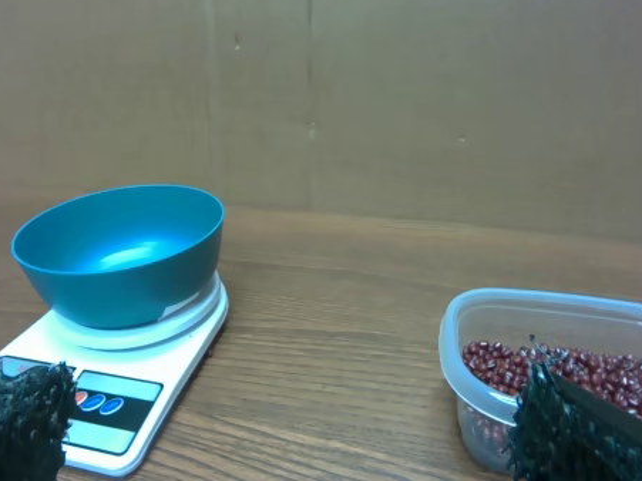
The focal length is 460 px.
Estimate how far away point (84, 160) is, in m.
0.738
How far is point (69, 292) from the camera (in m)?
0.319
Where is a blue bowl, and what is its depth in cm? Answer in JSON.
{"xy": [114, 252], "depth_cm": 45.0}
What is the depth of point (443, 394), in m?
0.338
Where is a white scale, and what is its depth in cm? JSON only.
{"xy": [137, 362], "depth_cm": 34.4}
